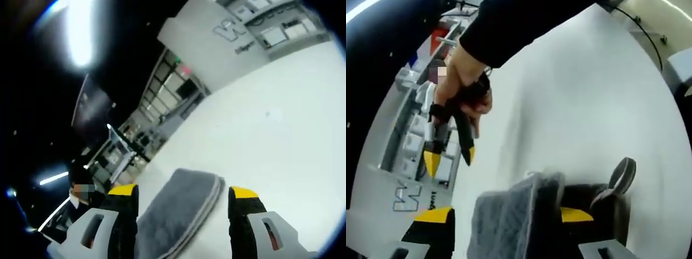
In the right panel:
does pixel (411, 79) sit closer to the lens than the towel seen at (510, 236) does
Nope
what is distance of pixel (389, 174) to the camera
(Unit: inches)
Roughly 57.3 inches
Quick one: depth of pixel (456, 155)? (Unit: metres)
Roughly 2.278 metres
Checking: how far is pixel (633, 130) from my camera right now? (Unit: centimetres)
Roughly 10.2 centimetres
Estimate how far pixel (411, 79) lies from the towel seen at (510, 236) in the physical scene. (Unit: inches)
Roughly 116.8 inches
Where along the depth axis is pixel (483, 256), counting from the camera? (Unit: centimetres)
Roughly 20.1 centimetres
